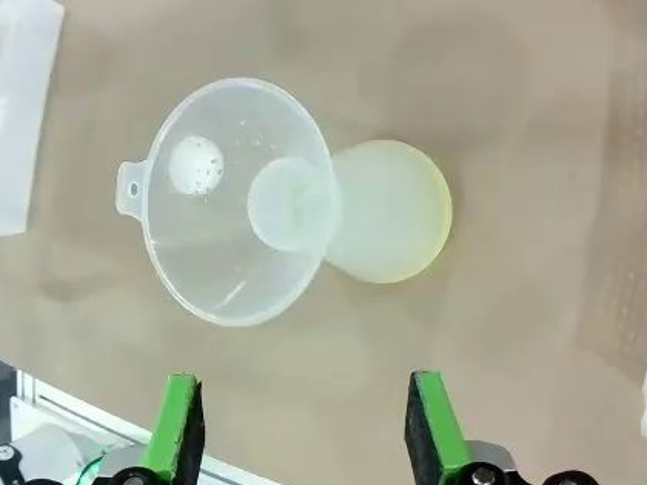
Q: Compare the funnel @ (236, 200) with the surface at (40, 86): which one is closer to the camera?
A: funnel @ (236, 200)
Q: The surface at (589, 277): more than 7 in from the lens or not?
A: Yes
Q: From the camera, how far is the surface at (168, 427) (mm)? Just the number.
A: 113
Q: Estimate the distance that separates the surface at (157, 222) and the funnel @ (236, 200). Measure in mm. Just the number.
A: 42
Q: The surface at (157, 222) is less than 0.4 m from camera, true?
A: Yes
